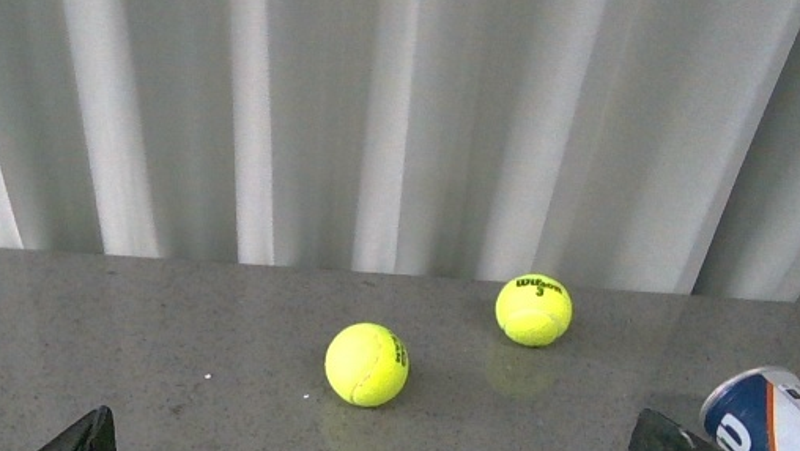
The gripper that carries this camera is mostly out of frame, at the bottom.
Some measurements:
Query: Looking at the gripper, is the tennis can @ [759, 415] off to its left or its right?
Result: right
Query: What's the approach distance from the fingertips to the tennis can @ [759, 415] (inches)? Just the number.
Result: 9.4
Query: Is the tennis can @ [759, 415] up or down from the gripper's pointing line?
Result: down
